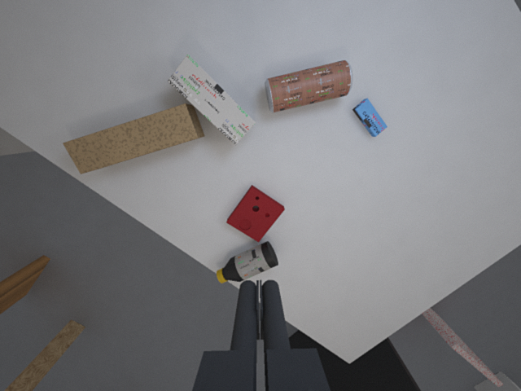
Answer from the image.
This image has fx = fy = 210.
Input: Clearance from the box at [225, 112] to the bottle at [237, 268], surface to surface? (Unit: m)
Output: about 0.21 m
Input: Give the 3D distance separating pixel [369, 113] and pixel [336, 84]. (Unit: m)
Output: about 0.10 m
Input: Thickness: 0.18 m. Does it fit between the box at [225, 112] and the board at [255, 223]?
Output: no
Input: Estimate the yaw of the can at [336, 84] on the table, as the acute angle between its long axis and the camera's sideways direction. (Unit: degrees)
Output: about 12°
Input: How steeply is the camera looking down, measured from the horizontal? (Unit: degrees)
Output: about 71°
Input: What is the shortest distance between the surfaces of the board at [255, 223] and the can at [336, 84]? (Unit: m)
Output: about 0.14 m
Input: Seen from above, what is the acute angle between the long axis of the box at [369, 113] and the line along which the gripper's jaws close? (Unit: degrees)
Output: about 47°
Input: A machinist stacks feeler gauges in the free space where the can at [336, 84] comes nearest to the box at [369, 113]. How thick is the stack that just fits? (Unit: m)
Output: about 0.03 m
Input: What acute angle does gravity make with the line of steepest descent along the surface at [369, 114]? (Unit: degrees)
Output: about 90°
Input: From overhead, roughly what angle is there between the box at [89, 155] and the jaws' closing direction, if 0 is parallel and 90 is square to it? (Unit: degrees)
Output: about 16°
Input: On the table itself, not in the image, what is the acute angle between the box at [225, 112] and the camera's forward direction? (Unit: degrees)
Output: about 43°
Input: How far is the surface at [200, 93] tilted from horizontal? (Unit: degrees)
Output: about 0°
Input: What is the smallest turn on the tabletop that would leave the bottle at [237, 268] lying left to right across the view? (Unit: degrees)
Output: about 27°
